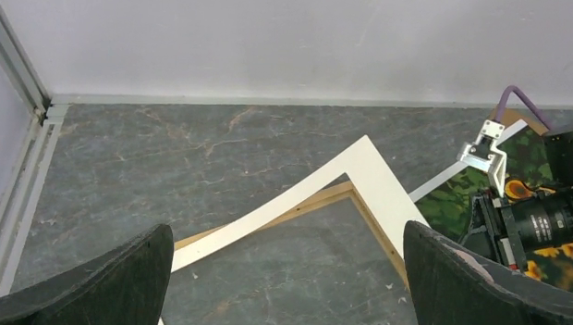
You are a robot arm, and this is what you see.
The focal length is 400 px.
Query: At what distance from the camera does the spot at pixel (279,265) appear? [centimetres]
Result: 55.1
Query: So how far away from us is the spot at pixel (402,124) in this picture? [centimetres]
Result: 73.9
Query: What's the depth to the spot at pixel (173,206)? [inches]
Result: 23.4
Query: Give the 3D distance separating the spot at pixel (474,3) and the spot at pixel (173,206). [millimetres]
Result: 568
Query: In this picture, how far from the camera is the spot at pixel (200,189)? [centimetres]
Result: 61.6
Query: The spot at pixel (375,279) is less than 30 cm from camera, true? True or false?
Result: false
